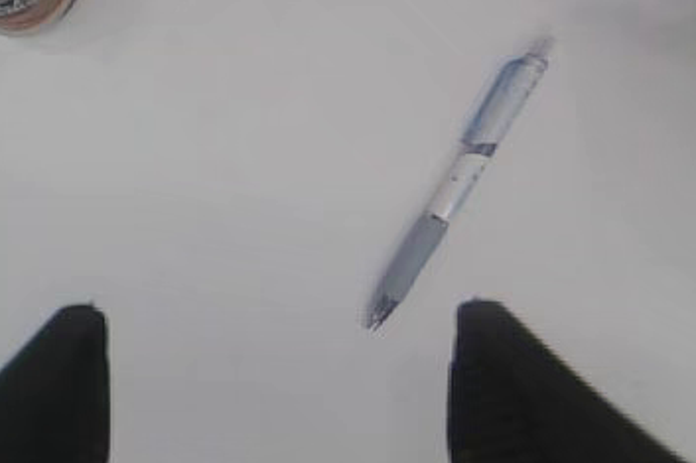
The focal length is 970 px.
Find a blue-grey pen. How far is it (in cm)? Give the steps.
Position in the image: (521, 75)
Opposite edges: (367, 325), (541, 39)
Size in the image = sqrt((541 - 367)^2 + (325 - 39)^2) = 335 px
Real size ≈ 14.7 cm
Distance from the camera = focal length * real size / size in the image = 970 * 14.7 / 335 = 42.6 cm
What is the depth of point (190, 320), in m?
0.42
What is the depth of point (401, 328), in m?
0.42
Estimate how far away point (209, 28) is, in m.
0.43
